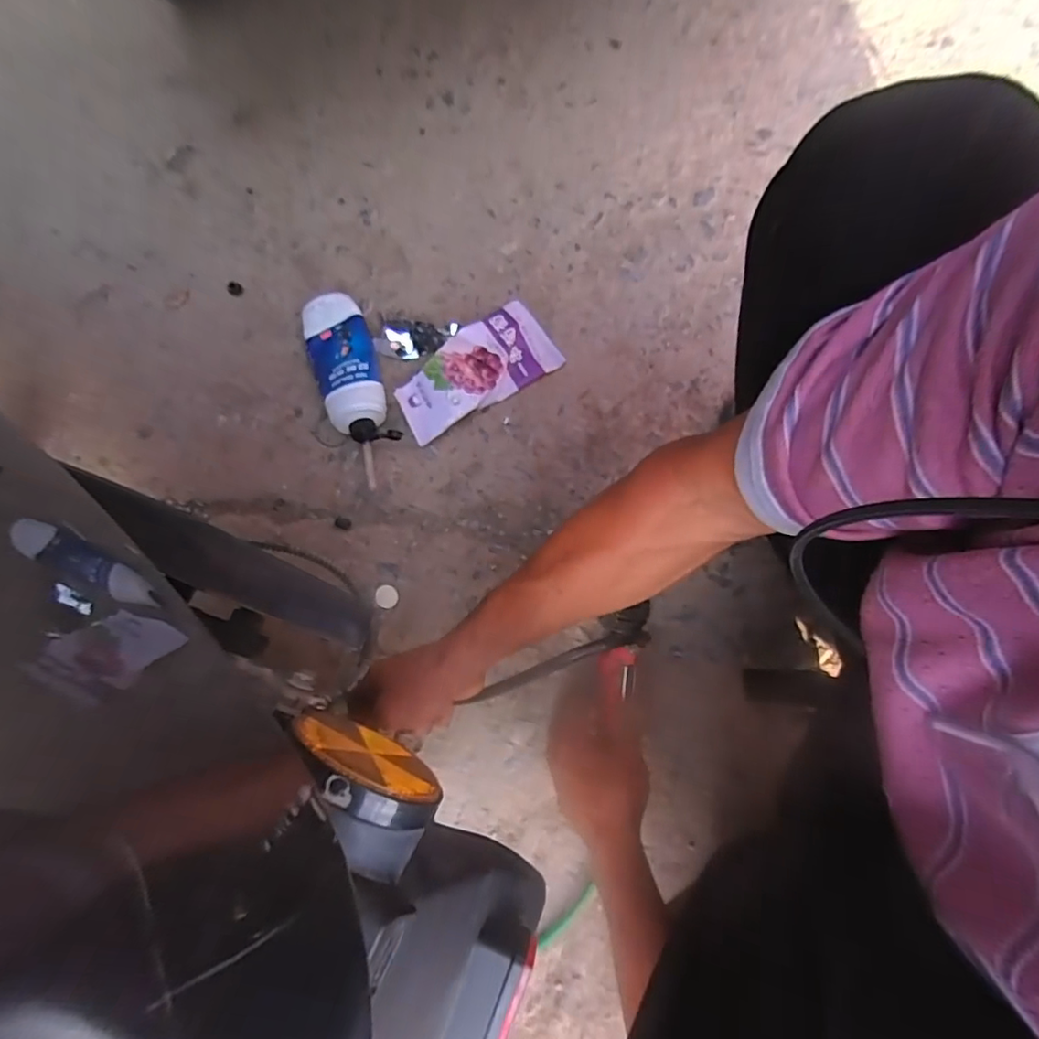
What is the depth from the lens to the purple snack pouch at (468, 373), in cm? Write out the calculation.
Opposite edges: (401, 412), (544, 329)
Physical size parallel to the image plane ≈ 19.2 cm
Size in the image = √((544 − 401)² + (412 − 329)²) = 165 px
Focal length ≈ 540 px
Distance from the camera = focal length × physical size ÷ size in the image = 540 × 19.2 ÷ 165 = 62.8 cm
